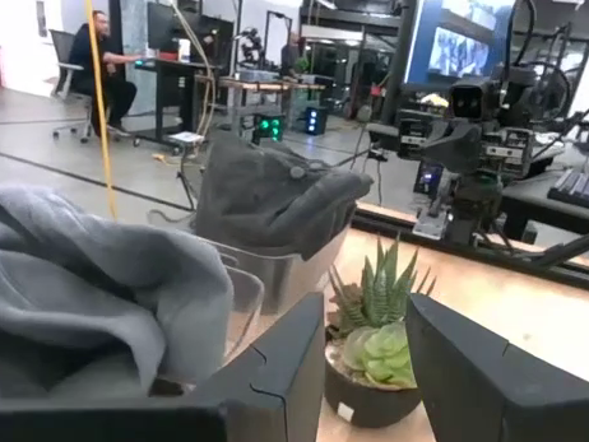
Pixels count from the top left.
Is the TCP nearer the small potted succulent located at (371, 389) or the cloth located at (70, 303)? -> the cloth
